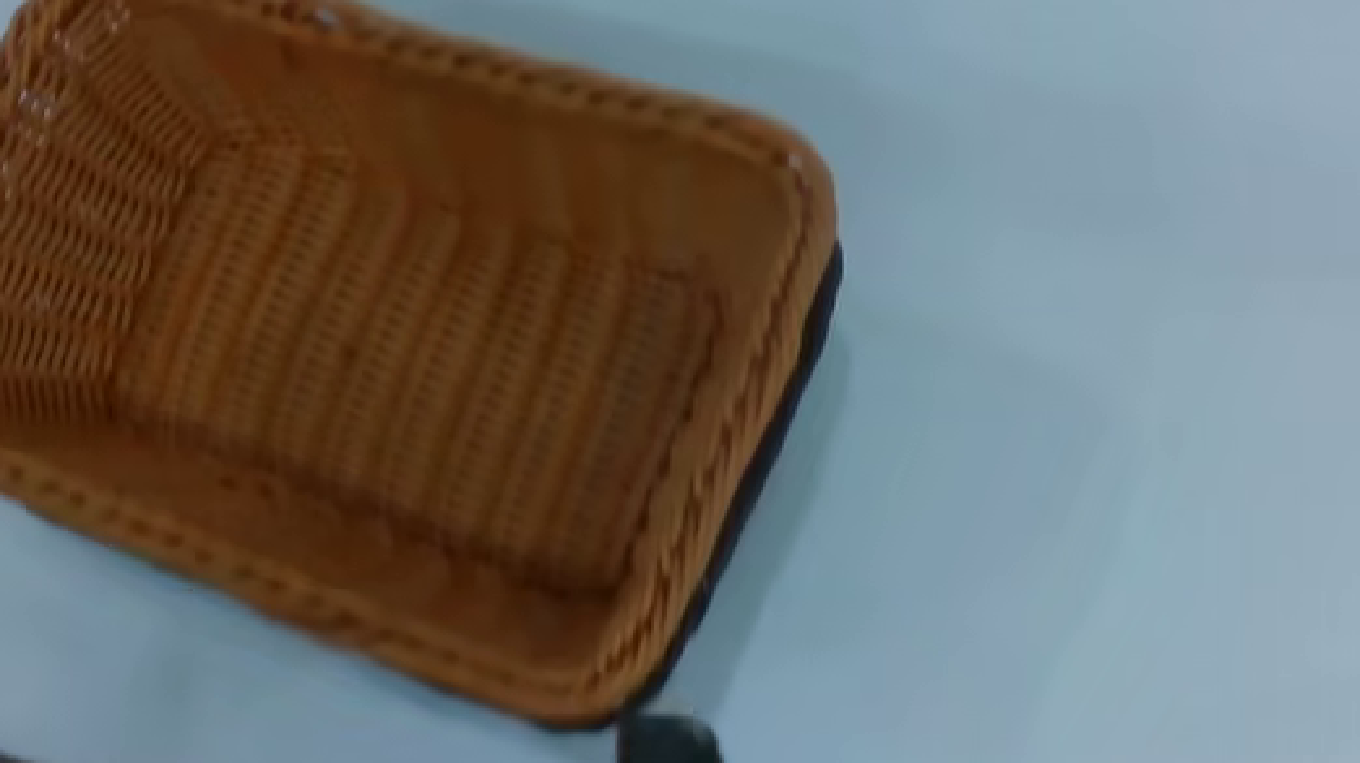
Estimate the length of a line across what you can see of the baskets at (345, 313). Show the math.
Real size: about 19.4 cm
Edge pixels: (227, 593), (460, 41)
Size in the image = sqrt((460 - 227)^2 + (593 - 41)^2) = 599 px
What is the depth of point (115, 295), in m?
0.623
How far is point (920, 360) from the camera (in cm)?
60.8
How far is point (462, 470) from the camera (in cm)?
58.3
